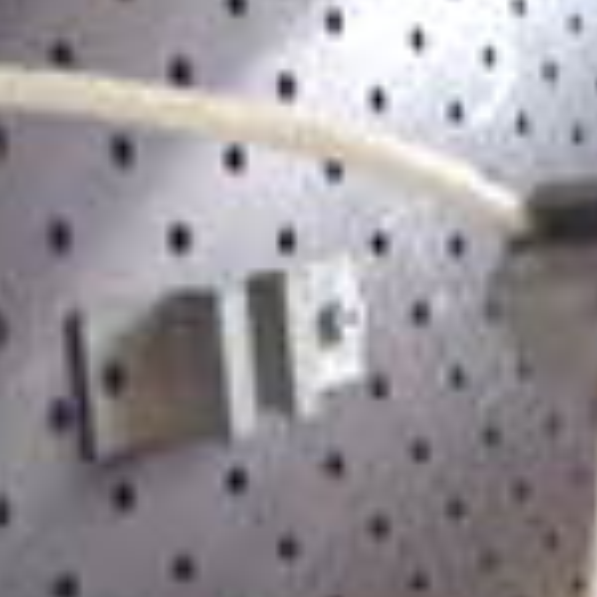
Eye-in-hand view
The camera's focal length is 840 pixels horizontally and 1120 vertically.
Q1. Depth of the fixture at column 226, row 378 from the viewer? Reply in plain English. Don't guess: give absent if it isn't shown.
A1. The z-distance from the camera to the fixture at column 226, row 378 is 207 mm.

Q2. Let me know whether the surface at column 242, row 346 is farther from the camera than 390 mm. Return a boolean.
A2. False

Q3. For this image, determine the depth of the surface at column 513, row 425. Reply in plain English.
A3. Measured from the camera, the surface at column 513, row 425 is 304 mm away.

